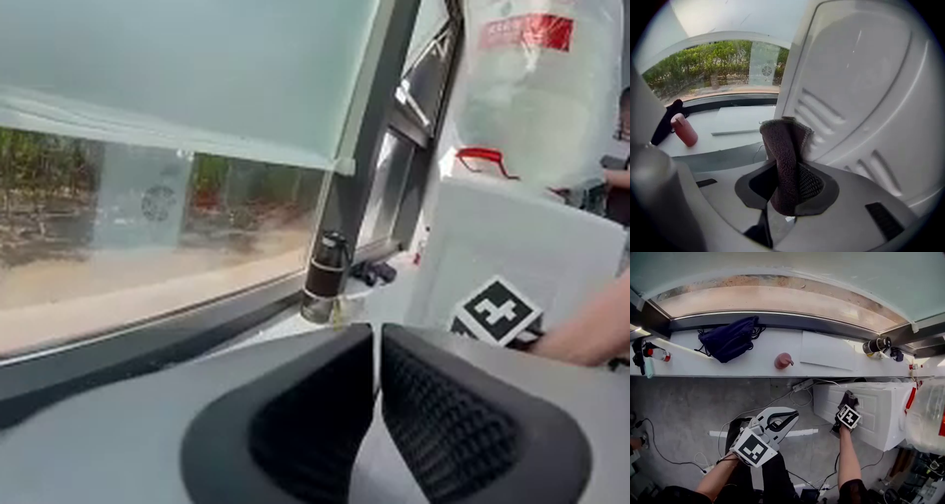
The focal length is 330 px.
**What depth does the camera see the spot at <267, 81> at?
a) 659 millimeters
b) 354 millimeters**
a

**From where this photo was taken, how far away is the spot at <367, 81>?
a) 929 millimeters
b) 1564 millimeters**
a

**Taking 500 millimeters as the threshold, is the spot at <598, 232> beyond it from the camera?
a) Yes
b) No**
b

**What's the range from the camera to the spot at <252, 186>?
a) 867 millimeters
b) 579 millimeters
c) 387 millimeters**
a

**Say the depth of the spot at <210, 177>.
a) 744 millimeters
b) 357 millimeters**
a

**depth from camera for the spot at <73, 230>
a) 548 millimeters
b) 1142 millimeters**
a

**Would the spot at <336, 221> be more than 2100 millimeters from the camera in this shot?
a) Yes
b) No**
b

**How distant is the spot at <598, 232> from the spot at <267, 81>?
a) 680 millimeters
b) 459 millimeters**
a

